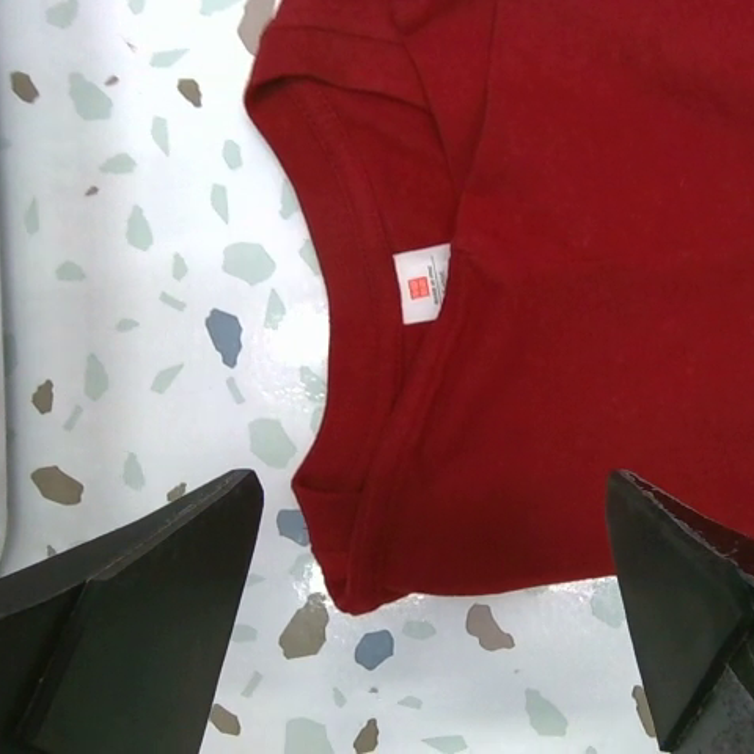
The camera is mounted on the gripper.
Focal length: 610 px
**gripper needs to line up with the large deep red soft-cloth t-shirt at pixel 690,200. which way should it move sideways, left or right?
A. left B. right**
B

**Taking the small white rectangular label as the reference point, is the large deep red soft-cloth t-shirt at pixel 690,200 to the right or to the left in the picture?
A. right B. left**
A

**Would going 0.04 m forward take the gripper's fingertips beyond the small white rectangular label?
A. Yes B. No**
B

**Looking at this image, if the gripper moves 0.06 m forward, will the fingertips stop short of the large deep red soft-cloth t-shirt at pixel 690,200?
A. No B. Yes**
B

